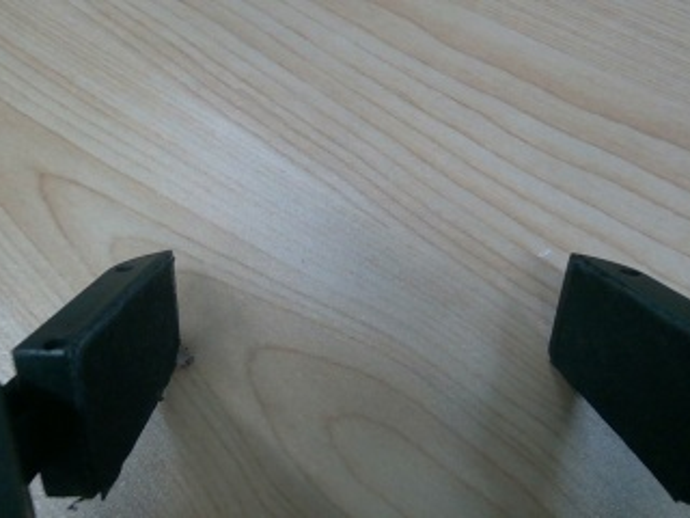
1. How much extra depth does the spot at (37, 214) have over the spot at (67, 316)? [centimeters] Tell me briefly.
I'd say 5.0 cm.
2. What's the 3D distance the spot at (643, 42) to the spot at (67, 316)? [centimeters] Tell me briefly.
Just about 17.7 cm.
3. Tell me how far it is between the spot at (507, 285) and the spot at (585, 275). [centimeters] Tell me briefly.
It's about 2.8 cm.
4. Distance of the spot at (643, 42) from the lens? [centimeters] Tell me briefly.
The camera is 15.2 cm from the spot at (643, 42).
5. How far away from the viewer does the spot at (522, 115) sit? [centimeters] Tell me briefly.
Looks like 13.6 cm.
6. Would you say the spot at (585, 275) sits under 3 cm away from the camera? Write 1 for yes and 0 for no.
0
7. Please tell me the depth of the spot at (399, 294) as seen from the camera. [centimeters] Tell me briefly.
Maybe 10.9 cm.
